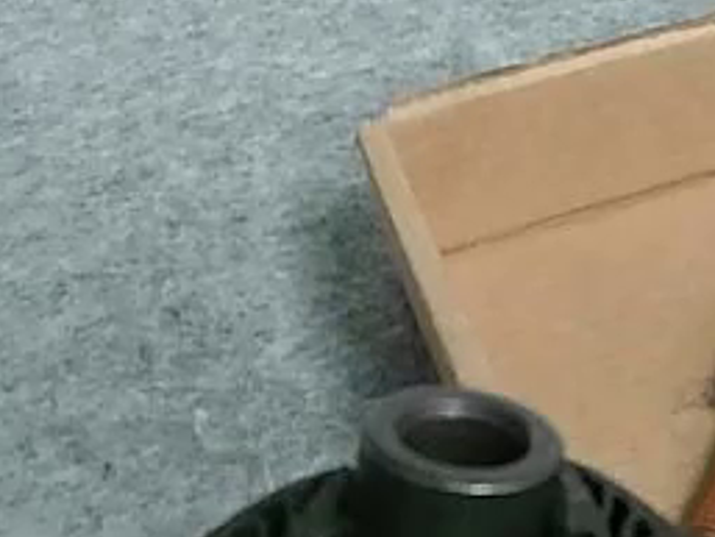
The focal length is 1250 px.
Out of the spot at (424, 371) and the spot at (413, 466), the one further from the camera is the spot at (424, 371).
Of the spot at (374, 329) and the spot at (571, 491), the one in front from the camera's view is the spot at (571, 491).
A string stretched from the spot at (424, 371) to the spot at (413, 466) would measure 5.5in.
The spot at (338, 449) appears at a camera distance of 9.4in.
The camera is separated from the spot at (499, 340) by 9.9in.
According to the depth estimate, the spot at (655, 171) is 10.6in from the camera.
